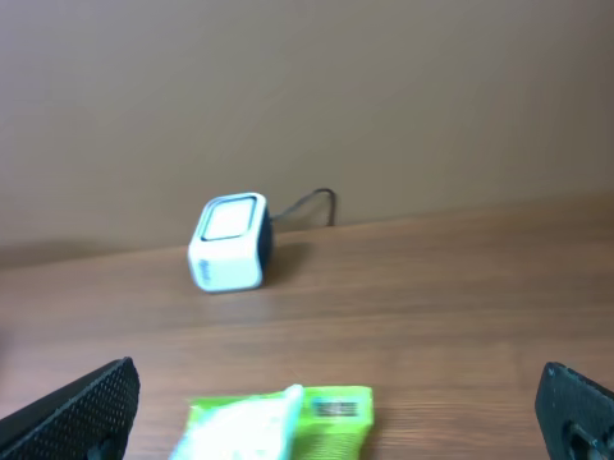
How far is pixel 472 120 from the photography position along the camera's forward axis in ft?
1.779

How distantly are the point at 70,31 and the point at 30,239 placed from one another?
15.68 inches

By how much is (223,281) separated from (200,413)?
23.3 centimetres

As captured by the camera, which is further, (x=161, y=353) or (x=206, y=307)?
(x=206, y=307)

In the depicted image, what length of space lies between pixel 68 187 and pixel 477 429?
71.8 cm

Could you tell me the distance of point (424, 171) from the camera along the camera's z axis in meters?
0.588

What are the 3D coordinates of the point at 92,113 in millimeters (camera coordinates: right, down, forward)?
(-325, -179, 656)

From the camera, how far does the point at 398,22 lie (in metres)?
0.509

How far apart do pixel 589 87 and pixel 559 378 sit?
1.818ft

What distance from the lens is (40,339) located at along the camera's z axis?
546mm

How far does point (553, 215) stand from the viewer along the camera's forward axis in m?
0.515

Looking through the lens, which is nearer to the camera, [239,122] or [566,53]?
[566,53]

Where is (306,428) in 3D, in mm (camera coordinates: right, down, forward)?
(0, 141, 293)

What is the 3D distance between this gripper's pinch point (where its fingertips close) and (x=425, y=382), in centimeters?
26.4

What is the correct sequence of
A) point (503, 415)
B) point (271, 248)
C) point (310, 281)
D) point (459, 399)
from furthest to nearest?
point (271, 248), point (310, 281), point (459, 399), point (503, 415)

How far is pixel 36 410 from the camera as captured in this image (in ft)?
0.233

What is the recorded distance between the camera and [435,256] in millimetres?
497

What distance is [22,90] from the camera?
0.662 metres

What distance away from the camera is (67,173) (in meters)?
0.716

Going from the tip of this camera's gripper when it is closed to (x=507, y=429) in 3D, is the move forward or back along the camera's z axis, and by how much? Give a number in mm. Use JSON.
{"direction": "forward", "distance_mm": 178}

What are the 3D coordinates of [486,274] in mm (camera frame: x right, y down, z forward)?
(196, 48, 438)

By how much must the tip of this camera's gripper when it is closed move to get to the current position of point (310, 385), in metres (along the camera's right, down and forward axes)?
(-0.003, 0.100, 0.264)

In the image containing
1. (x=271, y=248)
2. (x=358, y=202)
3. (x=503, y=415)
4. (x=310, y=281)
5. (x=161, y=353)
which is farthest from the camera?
(x=358, y=202)

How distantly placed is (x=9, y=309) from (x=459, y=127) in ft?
2.326

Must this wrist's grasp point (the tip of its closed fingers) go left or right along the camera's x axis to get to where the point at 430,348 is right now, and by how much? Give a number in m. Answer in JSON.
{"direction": "right", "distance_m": 0.103}

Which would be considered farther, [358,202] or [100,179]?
[100,179]

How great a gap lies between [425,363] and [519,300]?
122mm
